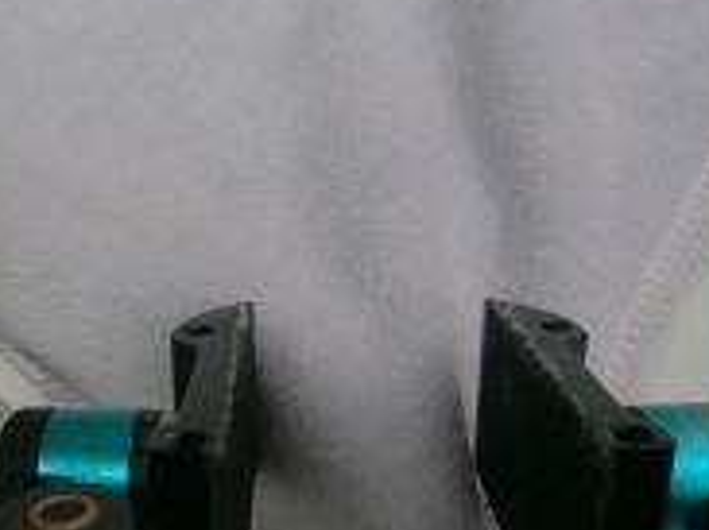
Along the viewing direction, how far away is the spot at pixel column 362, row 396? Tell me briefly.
The depth is 4.3 inches.
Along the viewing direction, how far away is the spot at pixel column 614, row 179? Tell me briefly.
The depth is 5.8 inches.
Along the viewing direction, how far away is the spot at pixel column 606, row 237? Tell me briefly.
The depth is 5.4 inches.
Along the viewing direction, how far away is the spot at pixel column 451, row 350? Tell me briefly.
The depth is 4.6 inches.
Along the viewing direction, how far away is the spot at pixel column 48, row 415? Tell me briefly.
The depth is 3.0 inches.
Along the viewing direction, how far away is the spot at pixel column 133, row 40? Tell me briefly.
The depth is 6.5 inches.
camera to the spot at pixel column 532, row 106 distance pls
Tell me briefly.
That's 5.9 inches.
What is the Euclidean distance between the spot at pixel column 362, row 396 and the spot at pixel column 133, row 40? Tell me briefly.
Somewhere around 3.7 inches.
